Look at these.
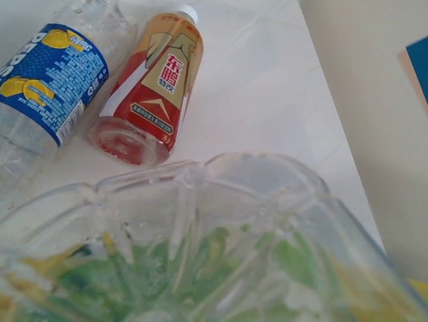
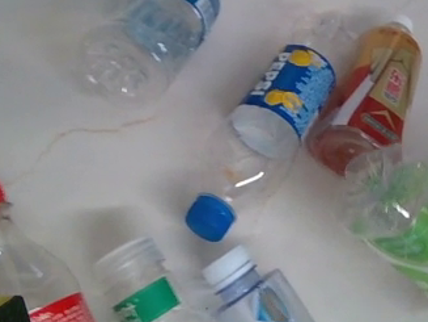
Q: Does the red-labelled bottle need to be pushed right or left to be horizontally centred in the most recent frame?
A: left
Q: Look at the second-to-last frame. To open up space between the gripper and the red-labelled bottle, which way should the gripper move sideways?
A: right
